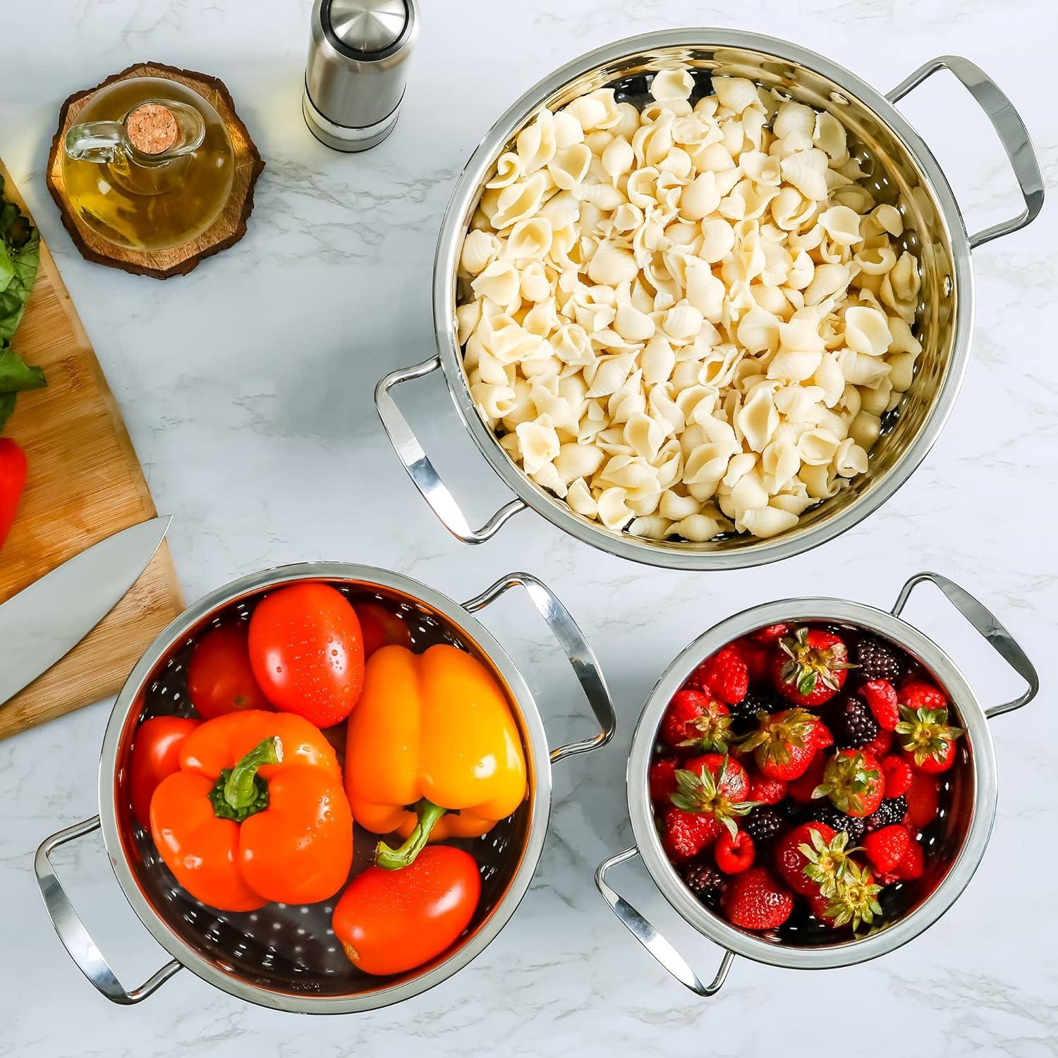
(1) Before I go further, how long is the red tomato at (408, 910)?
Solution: Around 0.069 m, longest side.
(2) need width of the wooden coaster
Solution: Best guess: 0.104 m.
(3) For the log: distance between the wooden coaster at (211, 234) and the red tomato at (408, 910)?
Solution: Around 0.334 m.
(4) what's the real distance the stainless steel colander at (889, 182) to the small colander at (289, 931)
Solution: Estimated: 0.449 m.
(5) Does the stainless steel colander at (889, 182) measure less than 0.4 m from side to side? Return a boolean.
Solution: true
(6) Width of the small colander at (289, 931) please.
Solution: Probably around 0.200 m.
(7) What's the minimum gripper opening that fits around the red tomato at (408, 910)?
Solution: I'd put it at 0.047 m.
